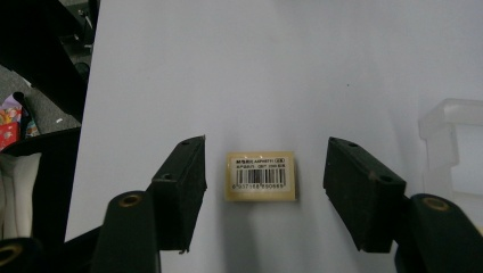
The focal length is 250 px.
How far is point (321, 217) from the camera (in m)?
0.118
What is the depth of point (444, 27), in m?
0.146
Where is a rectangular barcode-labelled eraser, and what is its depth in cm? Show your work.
Position in the image: (260, 171)
Edge pixels: (227, 176), (294, 176)
Size in pixels = 294 − 227 = 67 px
Actual size ≈ 3.1 cm
Distance = focal length × actual size ÷ size in pixels = 250 × 3.1 ÷ 67 = 11.6 cm
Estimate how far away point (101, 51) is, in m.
0.172
